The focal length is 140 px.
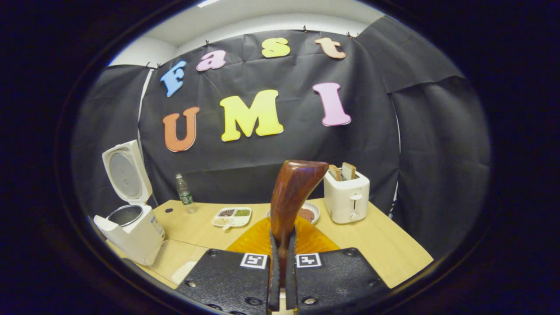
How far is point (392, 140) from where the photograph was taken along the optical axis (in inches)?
26.75

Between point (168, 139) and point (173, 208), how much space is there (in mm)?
498

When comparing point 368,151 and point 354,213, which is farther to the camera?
point 368,151

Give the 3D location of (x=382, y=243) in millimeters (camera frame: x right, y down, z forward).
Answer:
(271, 254, 232)

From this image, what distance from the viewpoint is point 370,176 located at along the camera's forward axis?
722 millimetres

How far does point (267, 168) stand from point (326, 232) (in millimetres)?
480

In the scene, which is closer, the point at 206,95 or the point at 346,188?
the point at 346,188

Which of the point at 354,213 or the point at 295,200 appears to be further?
the point at 354,213

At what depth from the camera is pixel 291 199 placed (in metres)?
0.085

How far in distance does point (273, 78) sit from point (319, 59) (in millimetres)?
356

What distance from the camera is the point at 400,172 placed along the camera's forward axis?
66.9 centimetres

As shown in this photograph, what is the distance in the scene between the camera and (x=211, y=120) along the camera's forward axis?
729 millimetres

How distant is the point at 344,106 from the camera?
0.689 meters

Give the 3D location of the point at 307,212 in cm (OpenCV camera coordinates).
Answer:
(9.9, 22.2, 48.1)

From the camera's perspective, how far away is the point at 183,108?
69.5cm

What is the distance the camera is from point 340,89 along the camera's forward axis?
0.680m

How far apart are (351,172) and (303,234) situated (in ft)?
1.303
